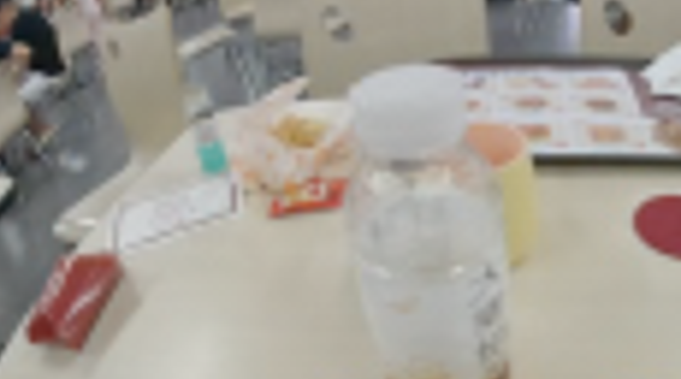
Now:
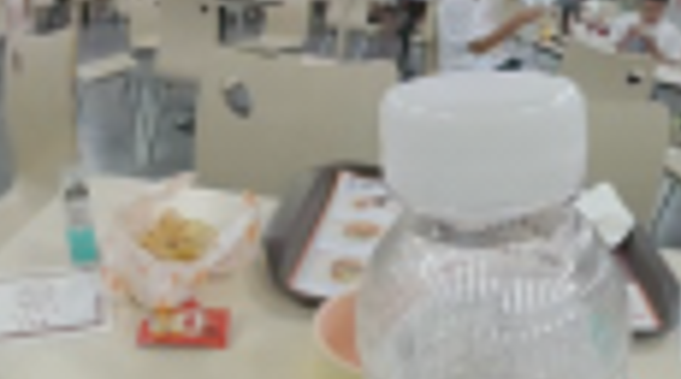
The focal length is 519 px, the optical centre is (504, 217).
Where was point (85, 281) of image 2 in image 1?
[218, 183]
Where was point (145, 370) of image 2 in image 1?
[278, 233]
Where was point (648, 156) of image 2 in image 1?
out of view
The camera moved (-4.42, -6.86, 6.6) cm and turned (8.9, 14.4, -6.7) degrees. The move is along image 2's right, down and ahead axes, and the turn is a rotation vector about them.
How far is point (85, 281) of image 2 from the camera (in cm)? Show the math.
In image 1: (218, 183)
Lens distortion: too large to triangulate
Depth ≈ 36.5 cm
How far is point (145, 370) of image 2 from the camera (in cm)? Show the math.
In image 1: (278, 233)
Lens distortion: too large to triangulate
Depth ≈ 31.2 cm
